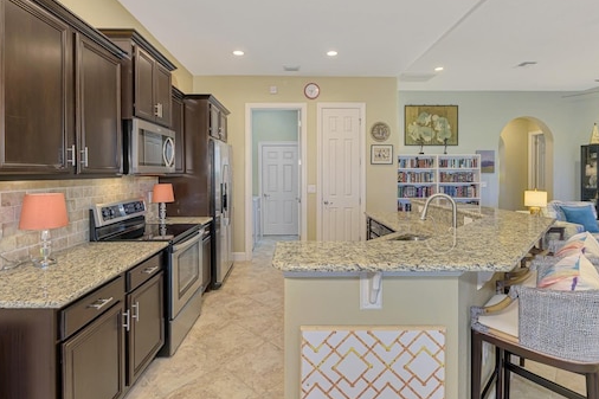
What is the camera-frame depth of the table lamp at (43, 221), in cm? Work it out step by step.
Edge pixels: (43, 192), (43, 267)
Physical size parallel to the image plane ≈ 38.2 cm
Size in the image = 267 - 192 = 75 px
Focal length ≈ 330 px
Depth = focal length · physical size / size in the image = 330 · 38.2 / 75 = 168.1 cm
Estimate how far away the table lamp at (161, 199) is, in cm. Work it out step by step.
Edge pixels: (163, 183), (163, 223)
Physical size parallel to the image plane ≈ 38.7 cm
Size in the image = 223 - 183 = 40 px
Depth = focal length · physical size / size in the image = 330 · 38.7 / 40 = 319.3 cm
